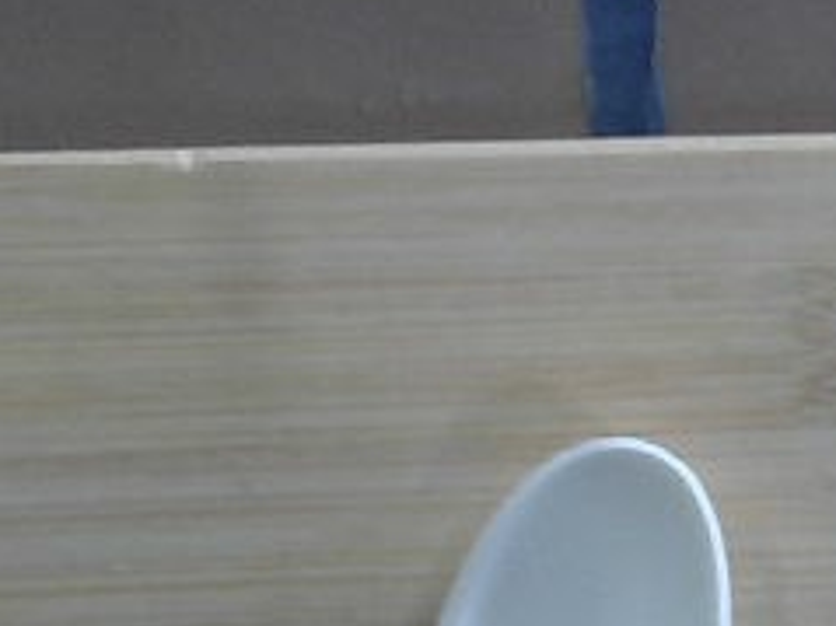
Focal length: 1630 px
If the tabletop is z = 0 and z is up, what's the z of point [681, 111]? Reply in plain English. Its height is 0 mm.
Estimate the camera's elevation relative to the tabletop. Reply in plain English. The camera is at 202 mm.
